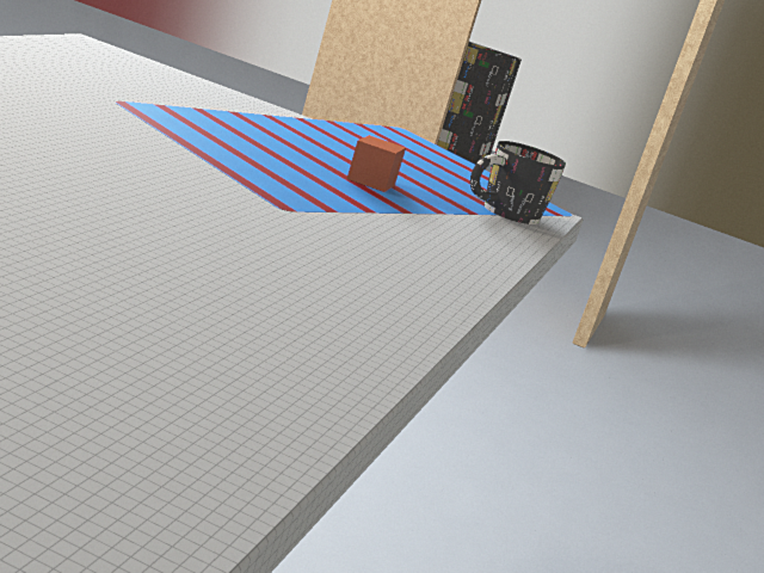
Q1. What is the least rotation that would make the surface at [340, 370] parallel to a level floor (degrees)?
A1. 0°

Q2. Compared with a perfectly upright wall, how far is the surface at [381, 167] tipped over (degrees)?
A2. 0°

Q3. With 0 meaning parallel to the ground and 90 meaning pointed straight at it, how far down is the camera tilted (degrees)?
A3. 19°

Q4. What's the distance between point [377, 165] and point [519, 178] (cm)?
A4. 14.0 centimeters

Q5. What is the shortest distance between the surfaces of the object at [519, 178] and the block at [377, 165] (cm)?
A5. 6.8 centimeters

